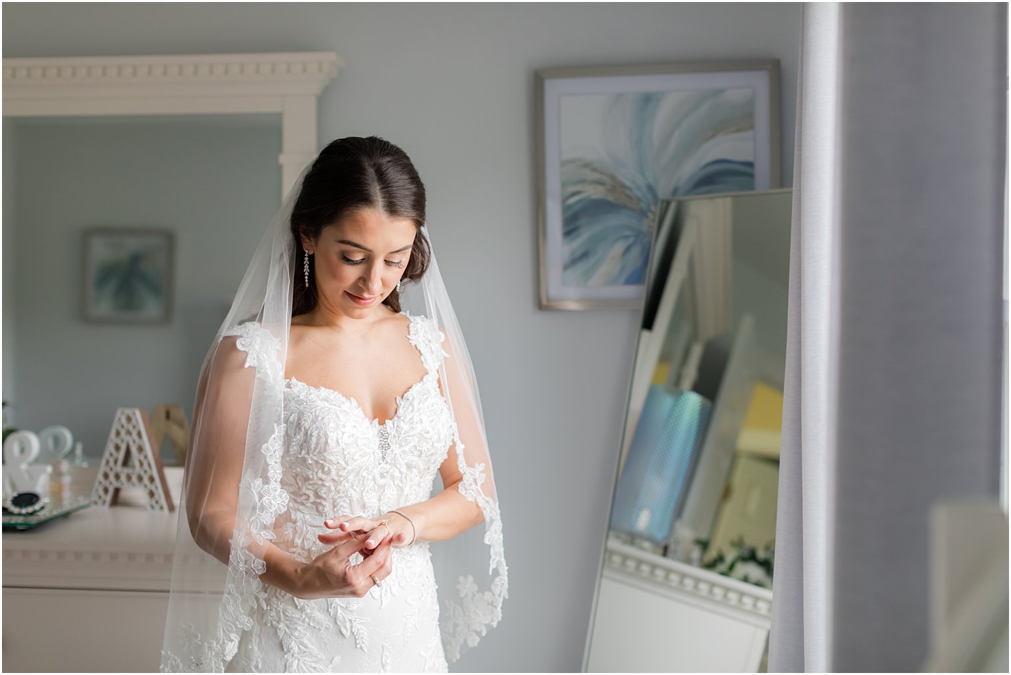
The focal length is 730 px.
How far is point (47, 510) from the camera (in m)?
2.12
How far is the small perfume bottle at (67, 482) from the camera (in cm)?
234.4
